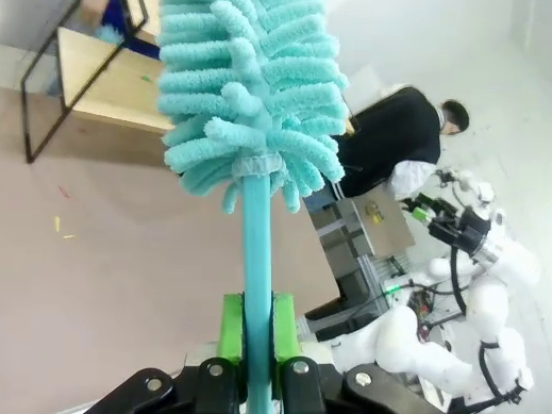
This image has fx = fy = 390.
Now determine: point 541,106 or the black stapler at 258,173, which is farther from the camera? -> can't see any black stapler
